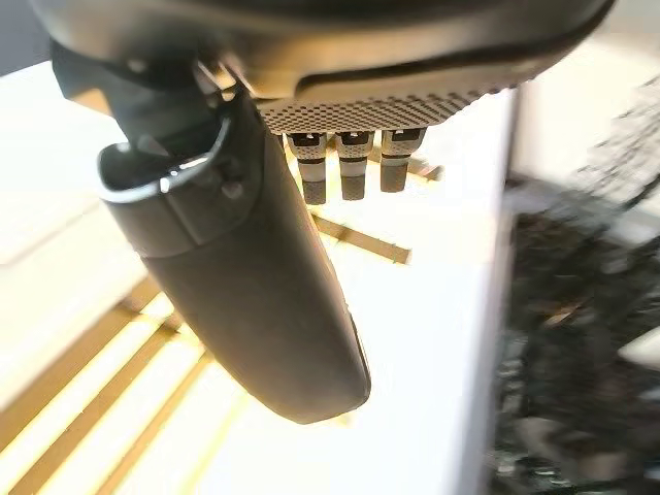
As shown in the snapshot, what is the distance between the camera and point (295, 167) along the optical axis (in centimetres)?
16.5

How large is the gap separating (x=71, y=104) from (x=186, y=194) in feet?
0.071

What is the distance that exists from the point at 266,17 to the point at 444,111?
52 mm

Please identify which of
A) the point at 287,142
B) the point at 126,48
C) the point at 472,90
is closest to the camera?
the point at 126,48

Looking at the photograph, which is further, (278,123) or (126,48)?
(278,123)

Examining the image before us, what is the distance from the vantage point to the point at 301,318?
2.81 inches

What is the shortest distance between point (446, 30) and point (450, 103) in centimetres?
2.9

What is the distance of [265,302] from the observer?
0.064 metres

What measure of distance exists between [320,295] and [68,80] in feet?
0.188

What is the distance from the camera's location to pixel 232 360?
74 mm

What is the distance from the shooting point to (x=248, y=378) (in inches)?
3.09

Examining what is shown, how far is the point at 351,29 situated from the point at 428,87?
2.5 centimetres

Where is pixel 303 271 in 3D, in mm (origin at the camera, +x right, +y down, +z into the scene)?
(-6, 3, 68)

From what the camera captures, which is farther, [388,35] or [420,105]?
[420,105]

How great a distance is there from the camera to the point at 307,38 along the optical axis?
42 mm

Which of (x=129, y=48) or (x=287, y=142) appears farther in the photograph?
(x=287, y=142)

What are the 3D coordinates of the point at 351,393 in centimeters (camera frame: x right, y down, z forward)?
(0.7, 4.1, 9.6)

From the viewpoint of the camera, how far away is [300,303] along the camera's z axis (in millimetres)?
70

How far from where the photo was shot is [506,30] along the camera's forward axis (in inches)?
1.84

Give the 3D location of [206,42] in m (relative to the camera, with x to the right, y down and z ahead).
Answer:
(-0.016, -0.028, 0.041)

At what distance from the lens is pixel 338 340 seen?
0.273ft

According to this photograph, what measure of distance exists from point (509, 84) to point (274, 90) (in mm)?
47

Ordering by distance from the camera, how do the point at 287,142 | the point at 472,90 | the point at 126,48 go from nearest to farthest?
1. the point at 126,48
2. the point at 472,90
3. the point at 287,142
